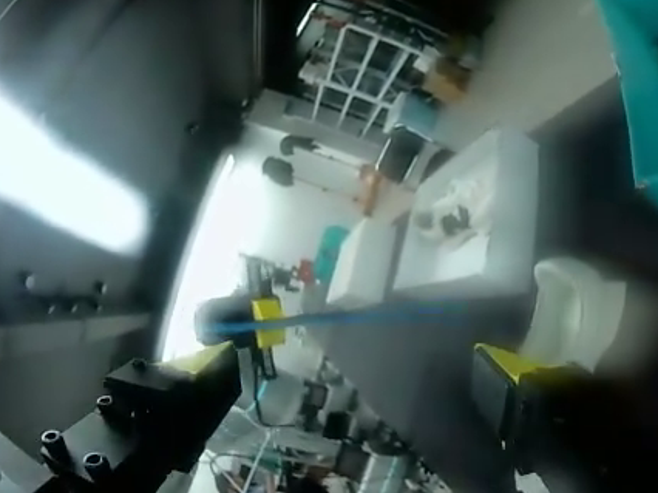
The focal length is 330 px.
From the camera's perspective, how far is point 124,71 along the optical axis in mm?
2325

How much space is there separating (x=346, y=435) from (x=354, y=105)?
4.148 meters

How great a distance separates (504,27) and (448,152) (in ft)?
6.284

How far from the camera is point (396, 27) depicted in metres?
2.698

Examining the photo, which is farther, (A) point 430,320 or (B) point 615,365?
(A) point 430,320

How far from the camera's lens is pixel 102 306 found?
3.313m

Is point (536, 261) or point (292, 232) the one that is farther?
point (292, 232)

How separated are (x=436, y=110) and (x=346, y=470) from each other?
3678 millimetres

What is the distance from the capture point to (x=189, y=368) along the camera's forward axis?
9.0cm

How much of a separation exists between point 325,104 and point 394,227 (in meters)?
4.020

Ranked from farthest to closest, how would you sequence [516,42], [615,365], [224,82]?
[224,82]
[516,42]
[615,365]

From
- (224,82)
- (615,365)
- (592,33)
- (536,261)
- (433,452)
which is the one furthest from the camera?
(224,82)

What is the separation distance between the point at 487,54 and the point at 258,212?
11.694 feet

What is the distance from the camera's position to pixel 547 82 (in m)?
1.503

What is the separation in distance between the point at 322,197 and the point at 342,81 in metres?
1.690

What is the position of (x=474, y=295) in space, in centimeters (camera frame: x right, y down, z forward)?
(28.2, 9.9, 58.6)

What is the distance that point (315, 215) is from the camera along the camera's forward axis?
4.676 metres

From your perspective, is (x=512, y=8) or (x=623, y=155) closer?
(x=623, y=155)

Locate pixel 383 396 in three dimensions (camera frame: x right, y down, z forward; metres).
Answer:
(0.151, 0.439, 0.873)

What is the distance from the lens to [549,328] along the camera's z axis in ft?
0.978

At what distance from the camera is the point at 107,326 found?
3164 millimetres

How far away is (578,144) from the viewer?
1.287ft

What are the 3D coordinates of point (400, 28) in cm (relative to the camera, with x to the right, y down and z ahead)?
(68.3, -219.8, 270.7)
